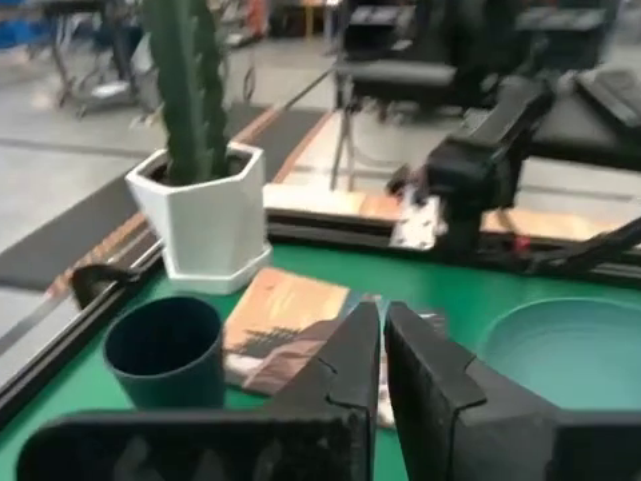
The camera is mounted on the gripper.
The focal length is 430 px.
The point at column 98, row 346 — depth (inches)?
Depth: 17.1 inches.

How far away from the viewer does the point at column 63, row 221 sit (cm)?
Looks like 240.5 centimeters.

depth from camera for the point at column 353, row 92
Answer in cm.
Roughly 90.4 centimeters.

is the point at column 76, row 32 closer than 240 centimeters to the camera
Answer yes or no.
No.

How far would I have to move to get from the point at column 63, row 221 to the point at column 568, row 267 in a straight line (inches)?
approx 100.5 inches

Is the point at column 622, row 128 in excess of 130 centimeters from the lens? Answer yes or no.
No.

